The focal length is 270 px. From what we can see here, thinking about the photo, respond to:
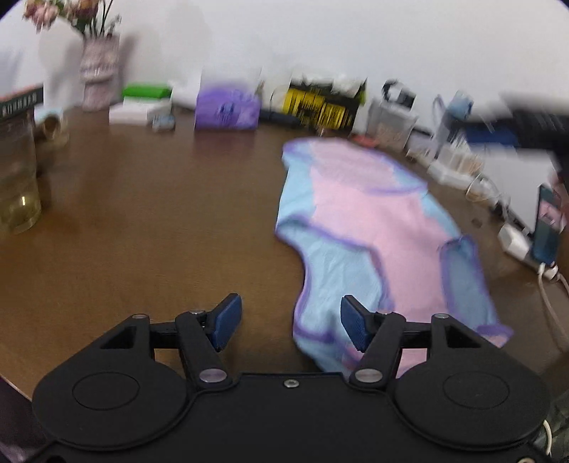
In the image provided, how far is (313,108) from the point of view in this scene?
601mm

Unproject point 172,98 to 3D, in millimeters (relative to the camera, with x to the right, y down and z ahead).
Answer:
(-290, -325, 530)

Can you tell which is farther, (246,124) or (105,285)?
(246,124)

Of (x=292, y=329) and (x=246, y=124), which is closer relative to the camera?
(x=292, y=329)

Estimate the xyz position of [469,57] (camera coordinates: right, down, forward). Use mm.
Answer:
(532, -526, 519)

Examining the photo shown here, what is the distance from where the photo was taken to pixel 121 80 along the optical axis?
56.1cm

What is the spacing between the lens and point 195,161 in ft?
1.115

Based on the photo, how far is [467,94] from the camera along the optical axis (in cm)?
59.0

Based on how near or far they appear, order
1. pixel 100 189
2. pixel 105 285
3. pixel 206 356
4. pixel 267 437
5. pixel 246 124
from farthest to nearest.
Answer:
pixel 246 124
pixel 100 189
pixel 105 285
pixel 206 356
pixel 267 437

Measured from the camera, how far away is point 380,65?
1.919 feet

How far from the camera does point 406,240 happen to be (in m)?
0.291

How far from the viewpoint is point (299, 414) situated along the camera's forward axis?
1.86 inches

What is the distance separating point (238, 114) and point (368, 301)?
15.89 inches

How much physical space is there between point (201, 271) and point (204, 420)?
0.156m

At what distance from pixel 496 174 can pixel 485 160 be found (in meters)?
0.076

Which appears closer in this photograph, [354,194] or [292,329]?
[292,329]

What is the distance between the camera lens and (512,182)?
0.702 metres

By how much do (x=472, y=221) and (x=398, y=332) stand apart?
0.444 meters

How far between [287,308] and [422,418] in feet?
0.475

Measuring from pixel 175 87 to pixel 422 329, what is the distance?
68.1 centimetres

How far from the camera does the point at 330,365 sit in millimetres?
149

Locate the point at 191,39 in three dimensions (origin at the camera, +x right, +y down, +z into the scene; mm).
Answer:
(-274, -528, 536)

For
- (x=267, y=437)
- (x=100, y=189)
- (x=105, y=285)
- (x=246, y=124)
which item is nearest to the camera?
(x=267, y=437)
